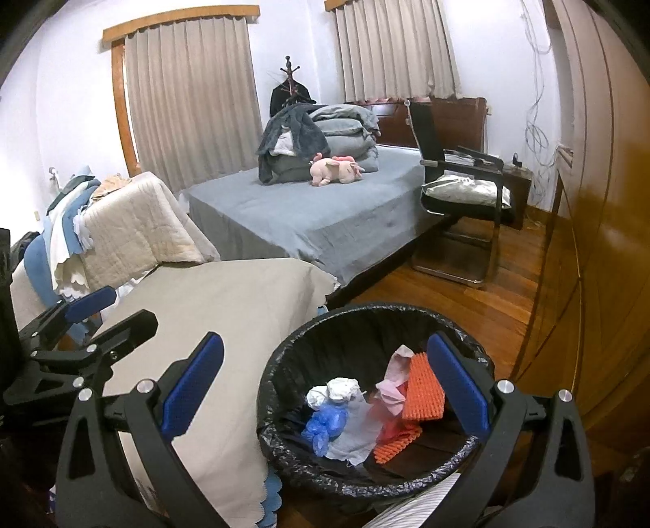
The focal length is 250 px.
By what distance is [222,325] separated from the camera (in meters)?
0.466

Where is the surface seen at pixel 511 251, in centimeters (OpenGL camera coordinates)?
(127.5, 10.6, -137.1)

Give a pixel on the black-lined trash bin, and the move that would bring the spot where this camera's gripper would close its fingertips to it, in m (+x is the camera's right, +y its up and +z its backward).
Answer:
(349, 321), offset (0.041, -0.062, -0.310)

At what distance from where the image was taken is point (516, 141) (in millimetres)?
1472

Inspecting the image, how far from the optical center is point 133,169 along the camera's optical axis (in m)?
1.805

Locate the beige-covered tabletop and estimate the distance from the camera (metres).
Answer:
[244,301], 0.522 metres

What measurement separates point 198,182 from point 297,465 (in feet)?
8.976

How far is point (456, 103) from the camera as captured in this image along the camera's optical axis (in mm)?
1680

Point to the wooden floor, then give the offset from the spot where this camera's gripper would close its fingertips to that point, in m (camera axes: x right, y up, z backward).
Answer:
(479, 301), offset (0.764, -0.136, -0.935)

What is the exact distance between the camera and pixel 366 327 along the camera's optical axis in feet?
1.445

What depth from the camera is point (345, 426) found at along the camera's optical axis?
360 millimetres

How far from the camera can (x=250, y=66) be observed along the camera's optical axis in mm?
2075

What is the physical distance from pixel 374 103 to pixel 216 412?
297.1 cm

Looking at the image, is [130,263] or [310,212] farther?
[310,212]

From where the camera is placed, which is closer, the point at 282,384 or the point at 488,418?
the point at 488,418

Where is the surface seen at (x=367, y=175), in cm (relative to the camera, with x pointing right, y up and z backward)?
(25.3, 55.7, -143.7)

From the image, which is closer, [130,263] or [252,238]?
[130,263]

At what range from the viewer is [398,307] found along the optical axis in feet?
1.395

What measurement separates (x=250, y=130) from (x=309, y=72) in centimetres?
120.8

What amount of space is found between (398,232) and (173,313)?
1.073 m
